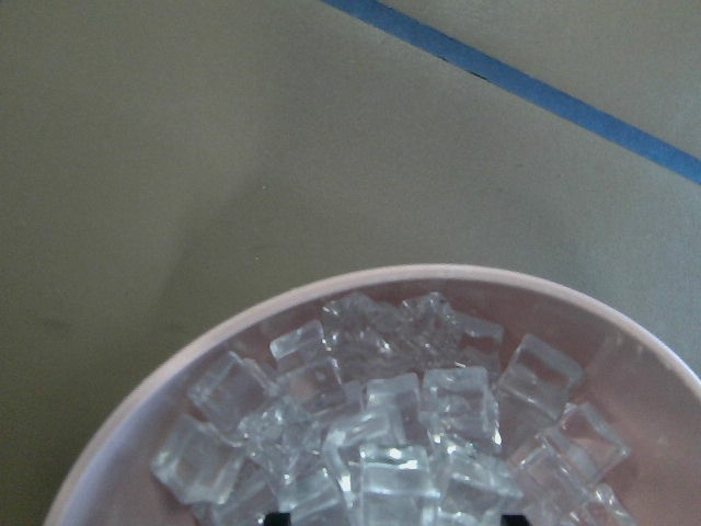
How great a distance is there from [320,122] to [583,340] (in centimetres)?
13.1

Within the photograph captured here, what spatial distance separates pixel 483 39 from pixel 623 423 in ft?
0.528

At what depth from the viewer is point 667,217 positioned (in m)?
0.232

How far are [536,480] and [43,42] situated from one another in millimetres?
251

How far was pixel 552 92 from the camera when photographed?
0.222 m

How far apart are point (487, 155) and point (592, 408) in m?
0.110

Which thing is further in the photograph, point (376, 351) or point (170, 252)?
point (170, 252)

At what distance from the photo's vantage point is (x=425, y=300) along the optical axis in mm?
173

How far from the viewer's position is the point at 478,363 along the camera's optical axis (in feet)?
0.591

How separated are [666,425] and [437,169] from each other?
126 mm

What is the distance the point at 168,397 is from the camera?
5.95 inches

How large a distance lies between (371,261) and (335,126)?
0.195ft

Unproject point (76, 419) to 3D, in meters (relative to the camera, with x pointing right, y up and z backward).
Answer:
(-0.116, -0.066, -0.212)

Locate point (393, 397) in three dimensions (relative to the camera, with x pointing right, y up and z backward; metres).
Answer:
(0.014, -0.047, -0.175)

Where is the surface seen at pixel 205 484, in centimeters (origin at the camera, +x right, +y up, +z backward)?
(-5.1, -7.7, -17.5)

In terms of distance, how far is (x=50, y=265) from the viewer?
20.7cm

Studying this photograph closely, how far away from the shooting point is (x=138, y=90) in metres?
0.205

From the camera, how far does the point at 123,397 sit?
8.42 inches

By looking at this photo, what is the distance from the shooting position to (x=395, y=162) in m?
0.217

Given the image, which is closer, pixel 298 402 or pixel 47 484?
pixel 298 402

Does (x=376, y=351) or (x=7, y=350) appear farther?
(x=7, y=350)
